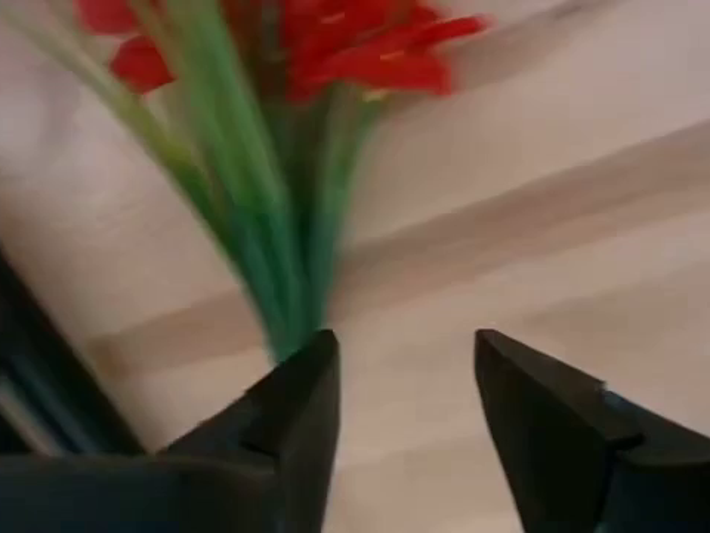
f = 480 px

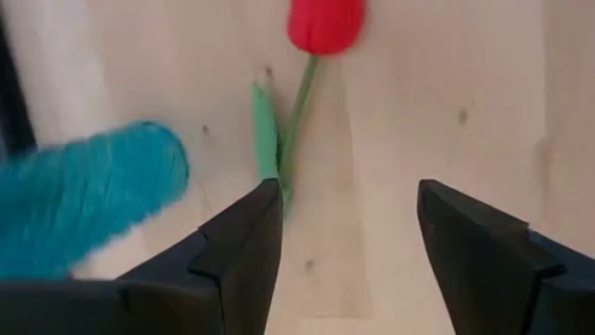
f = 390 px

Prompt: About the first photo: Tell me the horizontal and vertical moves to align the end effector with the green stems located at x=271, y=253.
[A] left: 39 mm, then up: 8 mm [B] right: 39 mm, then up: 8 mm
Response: A

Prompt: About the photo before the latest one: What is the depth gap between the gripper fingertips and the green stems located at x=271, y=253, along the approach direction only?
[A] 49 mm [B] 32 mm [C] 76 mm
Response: A

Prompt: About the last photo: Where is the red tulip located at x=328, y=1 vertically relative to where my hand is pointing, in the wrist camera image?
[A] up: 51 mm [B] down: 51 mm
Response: A

